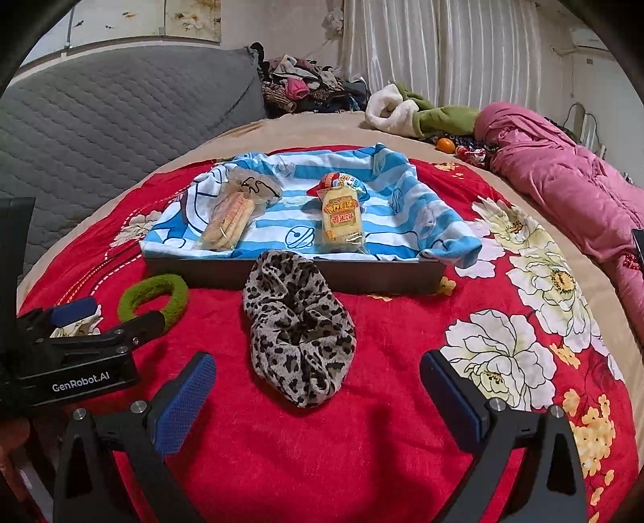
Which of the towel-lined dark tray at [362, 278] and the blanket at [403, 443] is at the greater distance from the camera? The towel-lined dark tray.
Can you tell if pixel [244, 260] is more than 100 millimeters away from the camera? Yes.
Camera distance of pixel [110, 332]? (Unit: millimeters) About 102 millimeters.
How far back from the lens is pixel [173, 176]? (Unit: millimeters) About 485 millimeters.
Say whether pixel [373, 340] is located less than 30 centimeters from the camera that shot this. Yes.
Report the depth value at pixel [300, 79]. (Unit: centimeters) About 134.9 centimeters.
